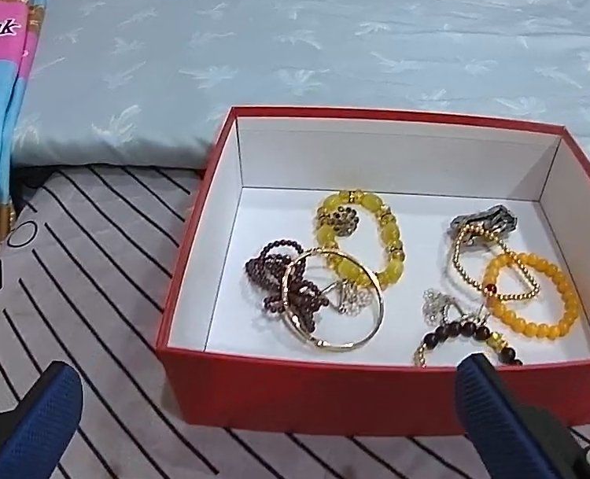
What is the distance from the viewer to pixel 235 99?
0.355 m

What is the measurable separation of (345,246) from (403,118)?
9.0 cm

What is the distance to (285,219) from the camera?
0.316 m

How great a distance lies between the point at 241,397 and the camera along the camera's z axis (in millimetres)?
187

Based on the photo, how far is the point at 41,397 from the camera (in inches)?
3.60

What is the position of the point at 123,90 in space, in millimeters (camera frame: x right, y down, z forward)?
(-141, -123, 370)

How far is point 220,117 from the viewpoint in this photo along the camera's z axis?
13.30 inches

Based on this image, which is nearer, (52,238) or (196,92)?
(52,238)

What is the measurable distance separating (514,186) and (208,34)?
0.327 m

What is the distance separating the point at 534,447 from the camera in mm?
77

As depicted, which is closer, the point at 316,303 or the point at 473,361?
the point at 473,361

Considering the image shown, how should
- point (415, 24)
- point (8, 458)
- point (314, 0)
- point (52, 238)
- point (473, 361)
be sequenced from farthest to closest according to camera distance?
point (314, 0)
point (415, 24)
point (52, 238)
point (473, 361)
point (8, 458)

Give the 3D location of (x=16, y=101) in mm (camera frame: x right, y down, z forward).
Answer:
(-237, -117, 354)

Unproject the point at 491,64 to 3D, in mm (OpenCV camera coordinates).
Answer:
(195, -169, 427)

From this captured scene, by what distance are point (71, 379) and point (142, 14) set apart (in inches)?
20.59

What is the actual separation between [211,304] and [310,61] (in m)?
0.254

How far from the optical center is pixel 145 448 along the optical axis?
0.661ft

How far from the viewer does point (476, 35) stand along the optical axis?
0.485 meters

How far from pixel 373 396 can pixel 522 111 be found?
29.3cm

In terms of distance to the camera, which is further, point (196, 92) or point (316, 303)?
point (196, 92)

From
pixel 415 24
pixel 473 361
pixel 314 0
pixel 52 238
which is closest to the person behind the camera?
pixel 473 361

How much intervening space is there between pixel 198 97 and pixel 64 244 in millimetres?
152

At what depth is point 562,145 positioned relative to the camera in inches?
11.53
